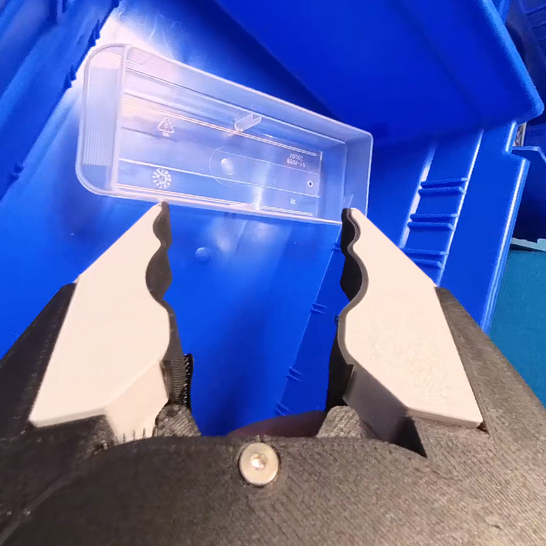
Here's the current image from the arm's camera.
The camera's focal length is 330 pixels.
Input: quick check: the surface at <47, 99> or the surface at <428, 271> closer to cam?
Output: surface at <47, 99>
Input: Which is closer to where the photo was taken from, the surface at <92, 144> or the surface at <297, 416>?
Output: surface at <92, 144>
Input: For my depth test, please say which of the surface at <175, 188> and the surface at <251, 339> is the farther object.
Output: surface at <251, 339>
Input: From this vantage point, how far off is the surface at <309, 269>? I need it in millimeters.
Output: 228
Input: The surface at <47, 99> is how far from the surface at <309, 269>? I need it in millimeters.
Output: 171
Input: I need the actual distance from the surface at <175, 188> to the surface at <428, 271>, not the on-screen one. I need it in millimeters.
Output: 143
